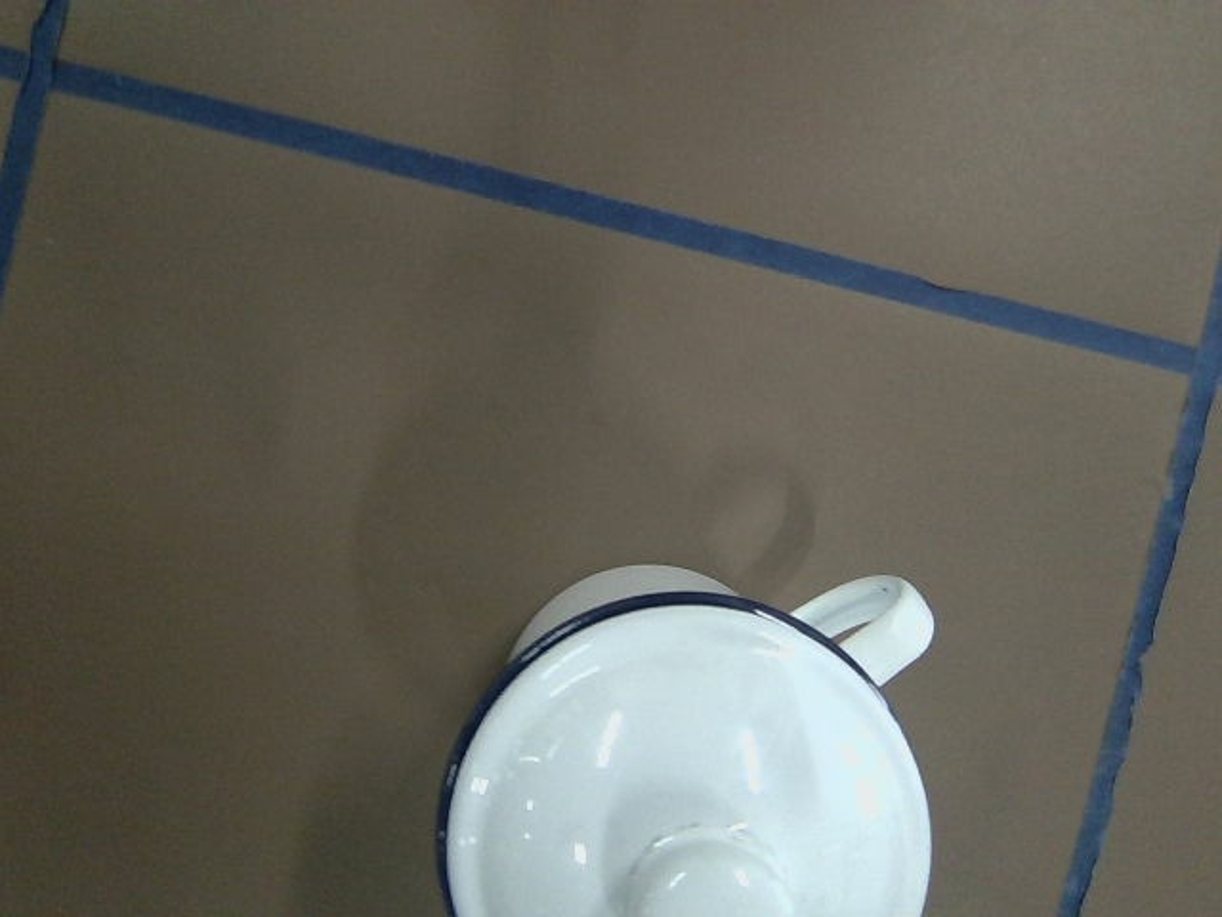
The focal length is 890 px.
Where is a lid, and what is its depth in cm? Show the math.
Location: (673, 759)
Edge pixels: (455, 755), (909, 755)
Size in the image = 909 − 455 = 454 px
Actual size ≈ 9.5 cm
Depth = focal length × actual size / size in the image = 890 × 9.5 / 454 = 18.6 cm
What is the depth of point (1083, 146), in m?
0.291
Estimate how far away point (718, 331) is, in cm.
28.9
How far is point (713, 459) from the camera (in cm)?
29.0
